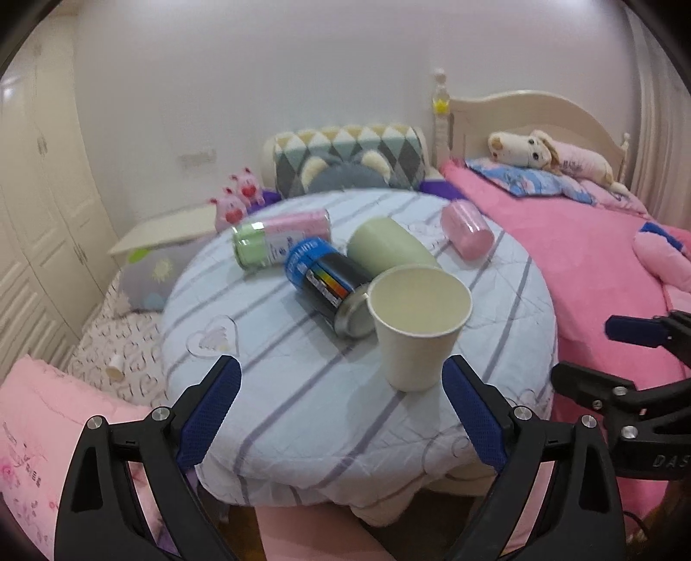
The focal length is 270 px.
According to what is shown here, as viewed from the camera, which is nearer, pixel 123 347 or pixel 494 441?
pixel 494 441

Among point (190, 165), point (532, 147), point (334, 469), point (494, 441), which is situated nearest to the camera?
point (494, 441)

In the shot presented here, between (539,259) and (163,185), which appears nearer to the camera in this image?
(539,259)

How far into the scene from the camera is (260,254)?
34.3cm

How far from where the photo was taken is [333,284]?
9.46 inches

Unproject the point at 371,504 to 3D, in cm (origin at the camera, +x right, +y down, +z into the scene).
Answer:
(2.8, 19.3, 17.2)

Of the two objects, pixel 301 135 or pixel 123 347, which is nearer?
pixel 123 347

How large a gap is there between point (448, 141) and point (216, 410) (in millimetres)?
1426

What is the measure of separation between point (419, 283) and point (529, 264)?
251mm

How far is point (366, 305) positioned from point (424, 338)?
0.092 metres

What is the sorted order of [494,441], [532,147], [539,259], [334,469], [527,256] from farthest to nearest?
1. [532,147]
2. [539,259]
3. [527,256]
4. [334,469]
5. [494,441]

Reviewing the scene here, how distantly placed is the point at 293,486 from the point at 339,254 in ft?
0.753

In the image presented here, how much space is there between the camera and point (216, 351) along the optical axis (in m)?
0.254

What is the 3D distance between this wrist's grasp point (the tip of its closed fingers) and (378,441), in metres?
0.102

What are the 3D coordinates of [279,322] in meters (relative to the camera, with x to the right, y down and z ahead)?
(-0.065, 0.042, 0.284)

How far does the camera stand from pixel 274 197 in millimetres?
1044

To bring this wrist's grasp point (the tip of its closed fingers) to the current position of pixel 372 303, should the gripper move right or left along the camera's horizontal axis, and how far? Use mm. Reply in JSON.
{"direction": "right", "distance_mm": 23}

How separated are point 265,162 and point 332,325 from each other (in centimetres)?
109.3

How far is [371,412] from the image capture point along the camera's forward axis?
19.6cm

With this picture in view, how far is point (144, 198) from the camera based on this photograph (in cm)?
133.4

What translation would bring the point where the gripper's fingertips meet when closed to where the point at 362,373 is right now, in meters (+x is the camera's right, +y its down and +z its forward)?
(0.021, 0.045, 0.095)

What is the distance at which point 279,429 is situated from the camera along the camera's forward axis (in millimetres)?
189

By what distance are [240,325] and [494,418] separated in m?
0.270

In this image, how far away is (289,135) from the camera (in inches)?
43.24

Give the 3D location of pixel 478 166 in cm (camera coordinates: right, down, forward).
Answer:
(66.4, -55.9, 106.1)

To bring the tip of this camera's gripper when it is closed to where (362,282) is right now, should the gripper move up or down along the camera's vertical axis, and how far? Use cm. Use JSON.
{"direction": "up", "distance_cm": 3.6}

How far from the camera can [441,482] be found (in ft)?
0.889
